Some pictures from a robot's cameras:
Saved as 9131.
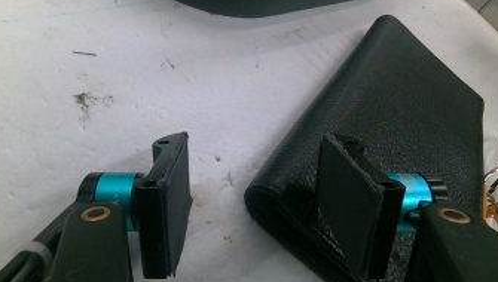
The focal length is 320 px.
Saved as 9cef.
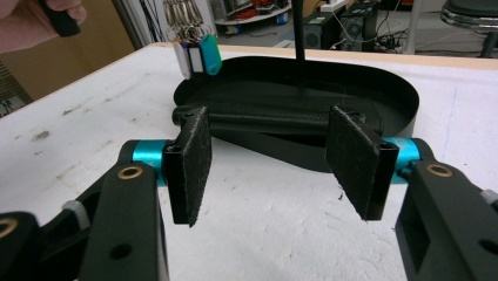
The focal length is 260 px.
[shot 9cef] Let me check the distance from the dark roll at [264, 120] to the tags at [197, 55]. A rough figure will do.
about 131 mm
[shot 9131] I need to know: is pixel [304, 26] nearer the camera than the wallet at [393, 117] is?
no
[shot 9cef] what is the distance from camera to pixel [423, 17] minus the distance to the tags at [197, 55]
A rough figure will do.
about 1778 mm
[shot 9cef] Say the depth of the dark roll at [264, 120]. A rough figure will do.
about 222 mm
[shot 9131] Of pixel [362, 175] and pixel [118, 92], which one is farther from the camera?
pixel [118, 92]
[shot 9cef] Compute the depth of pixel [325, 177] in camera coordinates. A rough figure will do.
about 223 mm
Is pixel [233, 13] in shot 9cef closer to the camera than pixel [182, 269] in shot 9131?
no
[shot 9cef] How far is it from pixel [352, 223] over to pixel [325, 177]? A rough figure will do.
about 47 mm
